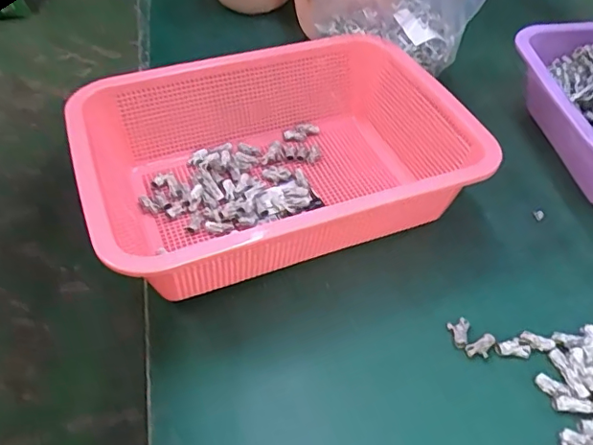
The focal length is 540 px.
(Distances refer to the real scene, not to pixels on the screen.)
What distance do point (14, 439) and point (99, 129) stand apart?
0.864m

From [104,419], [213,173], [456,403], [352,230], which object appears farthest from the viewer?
[104,419]

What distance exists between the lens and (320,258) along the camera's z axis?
42.7cm

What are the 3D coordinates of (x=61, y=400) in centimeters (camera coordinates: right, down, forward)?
(-45.7, 34.6, 107.0)

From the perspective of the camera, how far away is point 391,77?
1.573 feet

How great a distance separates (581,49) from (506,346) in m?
0.328

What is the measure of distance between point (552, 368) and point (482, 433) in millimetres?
75

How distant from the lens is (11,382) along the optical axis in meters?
1.109

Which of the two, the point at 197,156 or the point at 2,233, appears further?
the point at 2,233

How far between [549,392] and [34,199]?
134.7 centimetres

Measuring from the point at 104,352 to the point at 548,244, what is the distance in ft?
3.121

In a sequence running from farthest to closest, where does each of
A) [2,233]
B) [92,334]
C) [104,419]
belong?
[2,233], [92,334], [104,419]

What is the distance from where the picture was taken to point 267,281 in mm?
413

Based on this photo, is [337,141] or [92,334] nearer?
[337,141]

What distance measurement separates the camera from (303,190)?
18.56 inches

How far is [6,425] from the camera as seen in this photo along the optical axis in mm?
1051

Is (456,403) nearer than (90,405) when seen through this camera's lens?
Yes

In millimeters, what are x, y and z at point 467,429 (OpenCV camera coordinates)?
(109, 131, 340)

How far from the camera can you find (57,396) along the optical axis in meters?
1.074

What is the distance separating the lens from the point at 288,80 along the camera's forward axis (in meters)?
0.523

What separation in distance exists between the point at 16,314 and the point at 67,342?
15.8cm

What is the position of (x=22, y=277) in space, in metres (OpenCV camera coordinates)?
(-0.633, 0.127, 1.274)

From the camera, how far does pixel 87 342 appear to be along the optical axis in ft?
3.791
